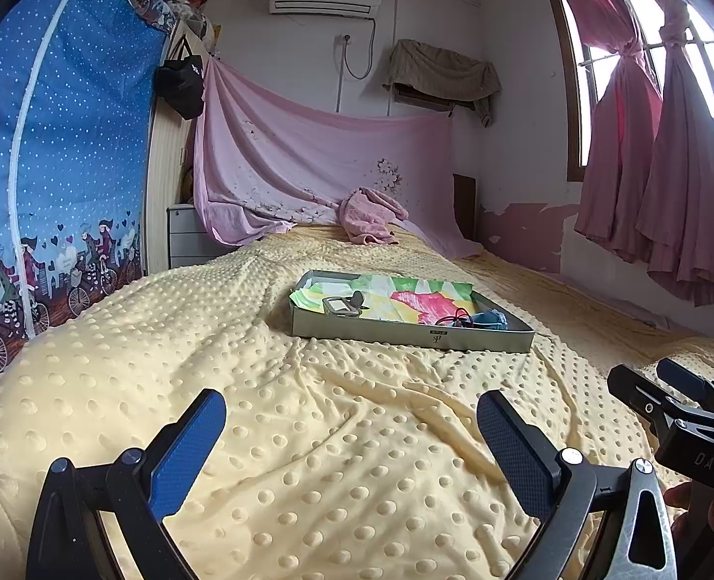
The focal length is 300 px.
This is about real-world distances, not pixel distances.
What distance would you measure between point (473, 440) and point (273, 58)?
2.281 metres

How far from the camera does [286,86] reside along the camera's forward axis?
1.634 meters

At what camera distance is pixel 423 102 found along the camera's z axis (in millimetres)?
1789

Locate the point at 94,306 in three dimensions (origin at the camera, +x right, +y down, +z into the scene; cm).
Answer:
(-34.3, 1.6, 28.4)

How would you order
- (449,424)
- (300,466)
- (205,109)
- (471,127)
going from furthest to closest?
(471,127), (205,109), (449,424), (300,466)

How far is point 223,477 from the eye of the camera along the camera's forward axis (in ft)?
0.510

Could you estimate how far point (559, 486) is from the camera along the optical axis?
0.170 feet

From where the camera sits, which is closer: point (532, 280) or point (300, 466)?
point (300, 466)

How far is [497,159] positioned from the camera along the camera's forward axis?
172.6 centimetres

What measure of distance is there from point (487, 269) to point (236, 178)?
137.4cm

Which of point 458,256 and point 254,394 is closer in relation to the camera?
point 254,394

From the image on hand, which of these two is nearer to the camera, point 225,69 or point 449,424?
point 449,424

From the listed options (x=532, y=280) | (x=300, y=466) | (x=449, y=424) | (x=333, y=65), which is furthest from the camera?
(x=333, y=65)

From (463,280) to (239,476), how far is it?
2.504 ft

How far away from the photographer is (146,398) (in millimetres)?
155

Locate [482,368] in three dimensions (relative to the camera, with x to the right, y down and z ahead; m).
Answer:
(0.147, 0.091, 0.324)

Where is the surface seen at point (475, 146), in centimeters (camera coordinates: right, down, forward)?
(86.0, -105.0, 189.5)

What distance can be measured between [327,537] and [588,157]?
147.3 cm

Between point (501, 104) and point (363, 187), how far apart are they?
3.839 ft

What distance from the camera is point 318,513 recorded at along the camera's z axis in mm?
147

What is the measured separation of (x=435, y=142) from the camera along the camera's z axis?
185.3 centimetres

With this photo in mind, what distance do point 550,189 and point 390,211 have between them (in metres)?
0.872

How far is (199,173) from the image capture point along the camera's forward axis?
1.376m
